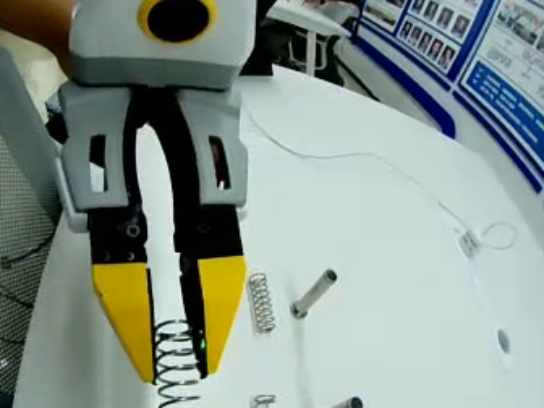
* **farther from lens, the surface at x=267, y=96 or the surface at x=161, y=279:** surface at x=267, y=96
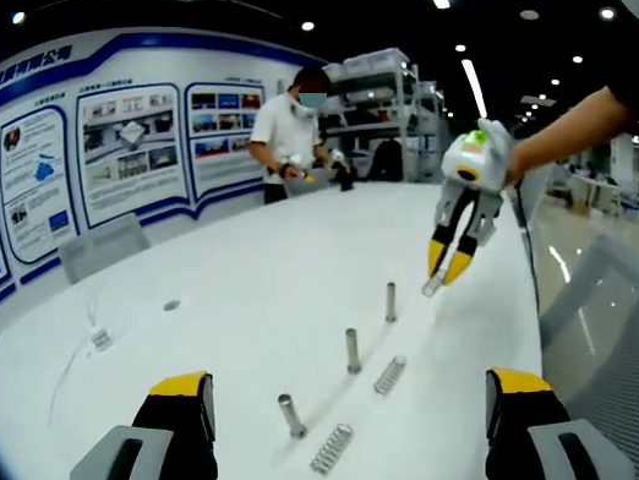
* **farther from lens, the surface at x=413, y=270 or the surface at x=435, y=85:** surface at x=435, y=85
